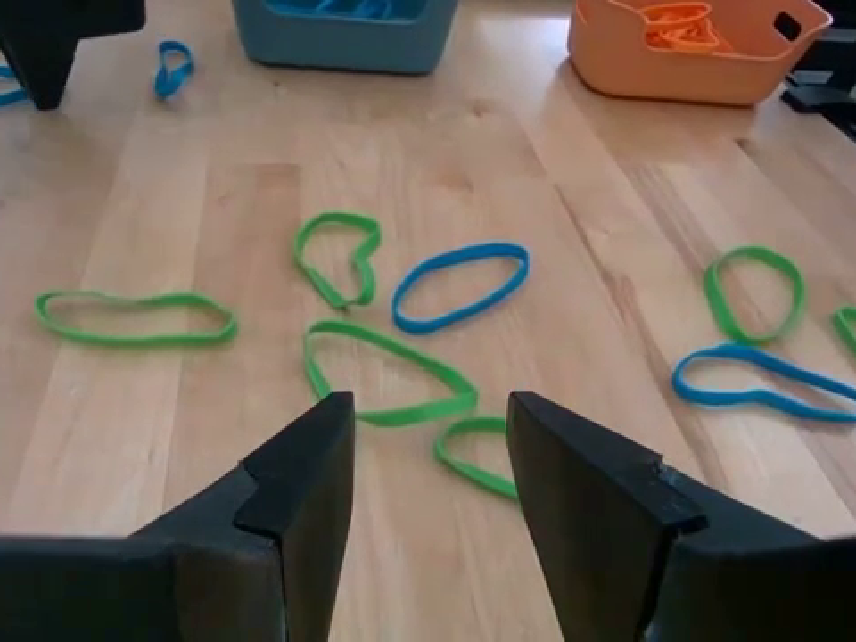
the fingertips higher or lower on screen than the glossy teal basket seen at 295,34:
lower
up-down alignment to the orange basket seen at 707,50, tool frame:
up: 3.8 inches
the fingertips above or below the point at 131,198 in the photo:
below
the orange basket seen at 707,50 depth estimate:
14.4 inches
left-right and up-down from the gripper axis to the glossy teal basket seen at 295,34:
left: 2.6 inches, then up: 4.1 inches
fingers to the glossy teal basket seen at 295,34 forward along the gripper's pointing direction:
12.2 inches
